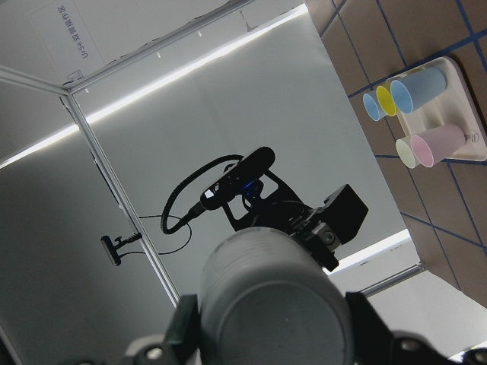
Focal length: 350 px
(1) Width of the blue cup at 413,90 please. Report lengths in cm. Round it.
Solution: 7
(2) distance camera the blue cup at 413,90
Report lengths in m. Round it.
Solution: 0.70
